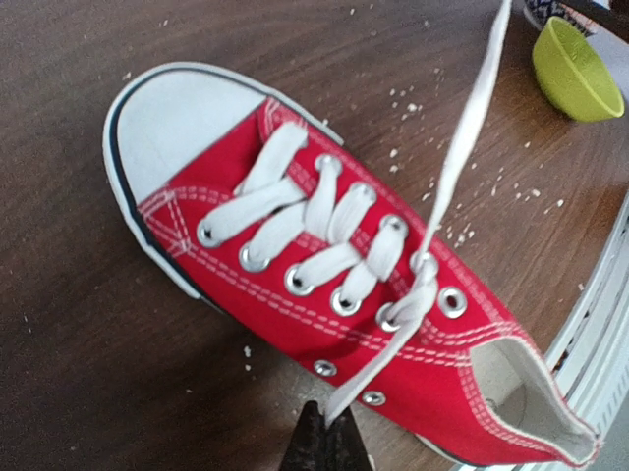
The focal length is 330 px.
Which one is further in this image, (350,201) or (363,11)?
(363,11)

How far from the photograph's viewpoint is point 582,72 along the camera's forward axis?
244mm

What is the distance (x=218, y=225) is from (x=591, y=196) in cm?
31.4

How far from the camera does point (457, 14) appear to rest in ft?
0.78

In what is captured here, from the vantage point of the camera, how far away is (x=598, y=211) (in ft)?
0.77

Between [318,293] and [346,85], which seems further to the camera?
[346,85]

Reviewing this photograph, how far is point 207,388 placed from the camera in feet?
0.42

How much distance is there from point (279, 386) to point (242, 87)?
0.13m

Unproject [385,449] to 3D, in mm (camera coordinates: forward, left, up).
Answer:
(142, -31, -102)

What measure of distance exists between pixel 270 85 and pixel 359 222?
0.11m

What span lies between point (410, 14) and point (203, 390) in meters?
0.29

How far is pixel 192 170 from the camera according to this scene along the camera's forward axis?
0.10 m

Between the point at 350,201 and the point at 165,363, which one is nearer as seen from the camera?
the point at 350,201

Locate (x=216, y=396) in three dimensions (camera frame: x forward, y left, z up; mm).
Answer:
(129, 46, -66)

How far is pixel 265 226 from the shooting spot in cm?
10.1

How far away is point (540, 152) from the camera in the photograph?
221 mm

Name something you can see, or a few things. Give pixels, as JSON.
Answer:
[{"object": "yellow-green bowl", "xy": [575, 69]}]

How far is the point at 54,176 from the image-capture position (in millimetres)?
126
